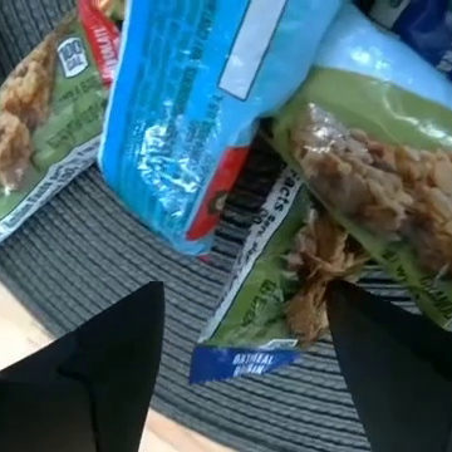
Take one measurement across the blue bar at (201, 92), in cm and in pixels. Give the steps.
True span ≈ 3.4 cm
Edges: (121, 48), (256, 123)
Apparent span = √((256 − 121)² + (123 − 48)²) = 154 px
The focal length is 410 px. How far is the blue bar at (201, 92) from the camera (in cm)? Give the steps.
Distance from the camera = focal length × true span ÷ apparent span = 410 × 3.4 ÷ 154 = 9.1 cm
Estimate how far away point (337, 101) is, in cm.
7.8
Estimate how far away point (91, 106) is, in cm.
11.0
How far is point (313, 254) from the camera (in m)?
0.099
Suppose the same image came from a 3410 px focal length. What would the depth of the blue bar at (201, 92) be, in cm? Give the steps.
Distance from the camera = focal length × true span ÷ apparent span = 3410 × 3.4 ÷ 154 = 75.3 cm
